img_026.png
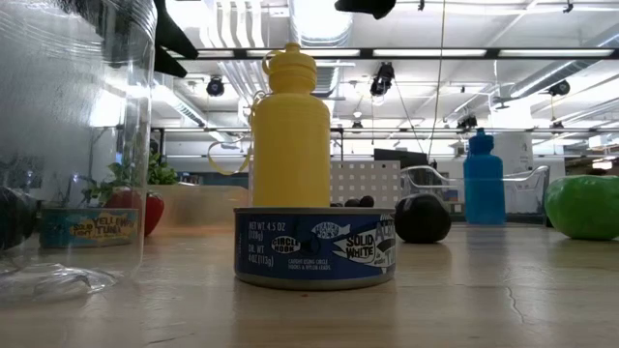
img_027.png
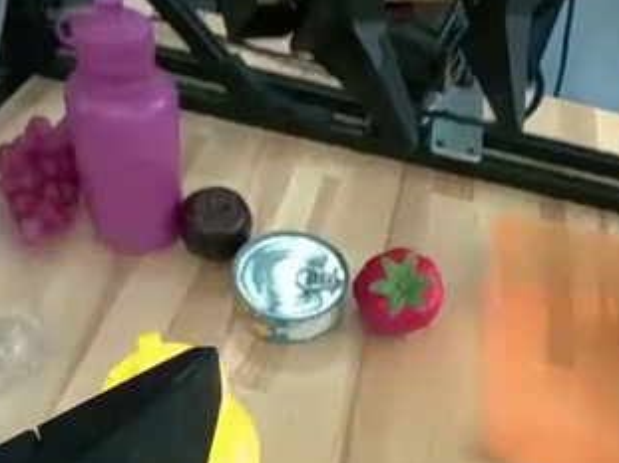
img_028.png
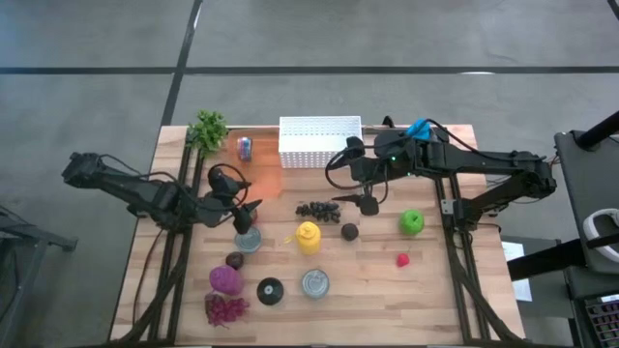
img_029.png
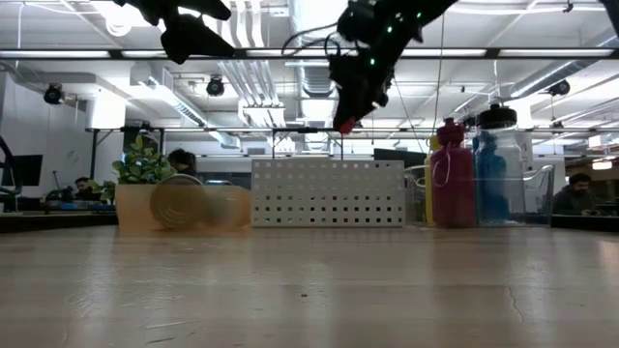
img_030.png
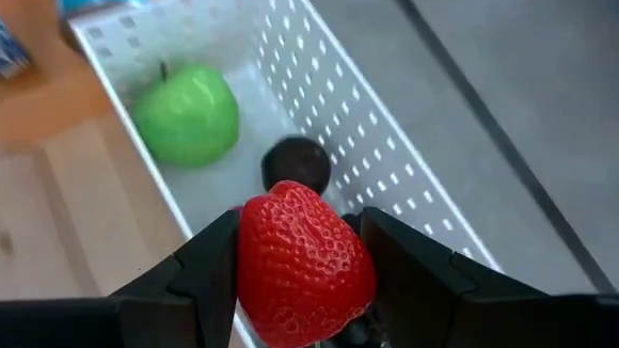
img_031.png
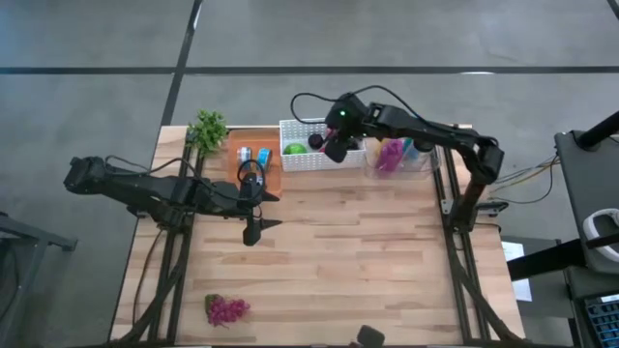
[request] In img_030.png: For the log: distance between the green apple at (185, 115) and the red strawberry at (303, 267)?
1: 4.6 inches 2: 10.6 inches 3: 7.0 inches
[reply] 3
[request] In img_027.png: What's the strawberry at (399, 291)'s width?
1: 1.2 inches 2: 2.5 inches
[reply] 2
